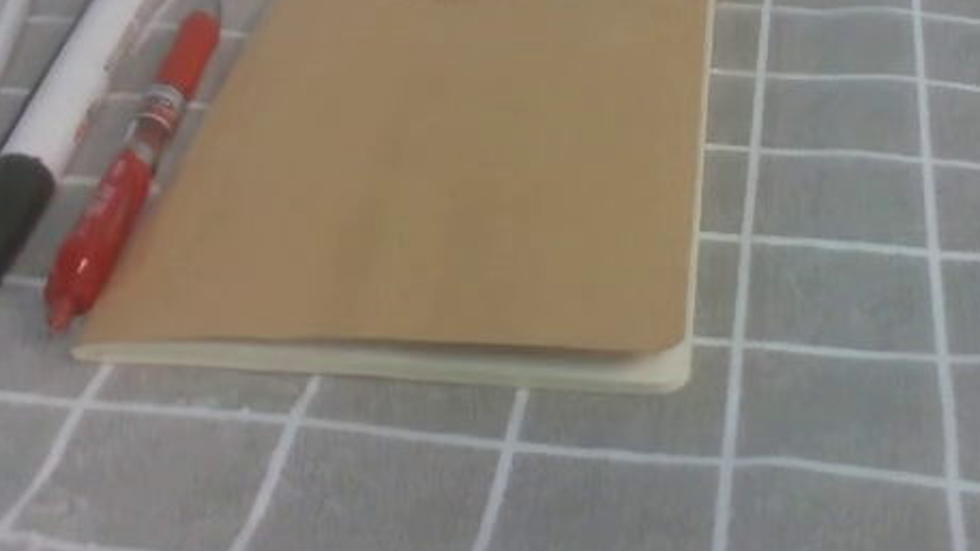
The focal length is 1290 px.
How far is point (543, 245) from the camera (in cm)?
31.4
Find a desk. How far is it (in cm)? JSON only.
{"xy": [927, 412], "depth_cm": 28.8}
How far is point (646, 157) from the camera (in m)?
0.34
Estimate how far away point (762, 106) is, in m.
0.38
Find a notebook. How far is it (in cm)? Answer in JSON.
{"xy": [438, 136], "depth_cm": 35.0}
